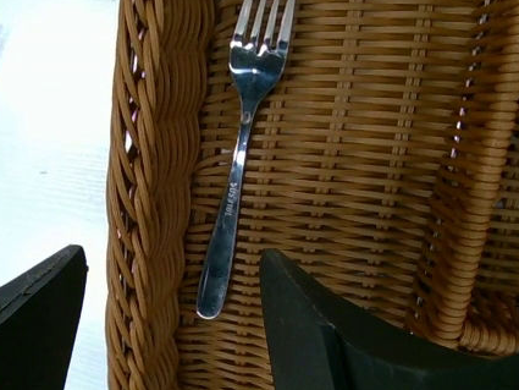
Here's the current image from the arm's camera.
Relative to the jaws, the side-to-side position of the wicker tray at (407, 169) is ten centimetres to the right.
The forward offset of the wicker tray at (407, 169) from the gripper's fingertips along the gripper's pointing direction is six centimetres.
